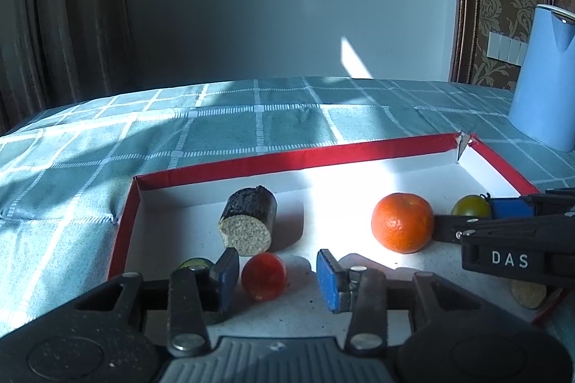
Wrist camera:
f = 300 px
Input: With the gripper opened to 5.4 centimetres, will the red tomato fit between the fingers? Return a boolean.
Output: True
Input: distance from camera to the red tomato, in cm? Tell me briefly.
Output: The camera is 15 centimetres from the red tomato.
